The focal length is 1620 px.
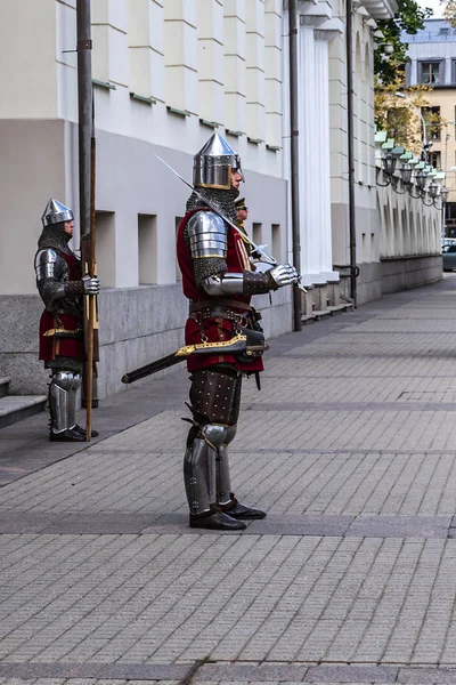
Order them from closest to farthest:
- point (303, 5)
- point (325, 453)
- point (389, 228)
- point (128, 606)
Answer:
point (128, 606)
point (325, 453)
point (303, 5)
point (389, 228)

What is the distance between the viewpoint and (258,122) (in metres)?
26.1

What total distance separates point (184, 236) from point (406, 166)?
1623 inches

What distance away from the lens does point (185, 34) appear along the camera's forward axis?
66.1ft

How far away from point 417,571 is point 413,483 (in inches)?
104

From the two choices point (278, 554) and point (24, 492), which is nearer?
point (278, 554)

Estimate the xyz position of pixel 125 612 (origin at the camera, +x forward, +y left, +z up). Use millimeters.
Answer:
(6609, 417, -1102)

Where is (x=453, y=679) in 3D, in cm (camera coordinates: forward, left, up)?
(545, -76, -113)

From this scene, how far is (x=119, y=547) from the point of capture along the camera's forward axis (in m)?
7.99

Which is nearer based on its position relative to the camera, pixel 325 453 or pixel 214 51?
pixel 325 453

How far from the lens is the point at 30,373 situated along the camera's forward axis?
14219mm

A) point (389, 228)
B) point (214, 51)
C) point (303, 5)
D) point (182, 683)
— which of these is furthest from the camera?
point (389, 228)

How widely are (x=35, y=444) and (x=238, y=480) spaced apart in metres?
2.49

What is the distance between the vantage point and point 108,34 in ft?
54.2

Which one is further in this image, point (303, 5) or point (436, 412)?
point (303, 5)

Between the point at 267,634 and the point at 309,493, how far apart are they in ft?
11.0

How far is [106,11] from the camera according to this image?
16500 millimetres

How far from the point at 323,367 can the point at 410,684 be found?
14.0 metres

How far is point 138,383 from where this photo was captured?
16.9 m

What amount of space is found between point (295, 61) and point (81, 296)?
620 inches

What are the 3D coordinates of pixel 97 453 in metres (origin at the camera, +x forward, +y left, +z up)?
(11.54, 0.93, -0.79)

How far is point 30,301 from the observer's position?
559 inches

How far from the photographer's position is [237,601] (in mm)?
6766
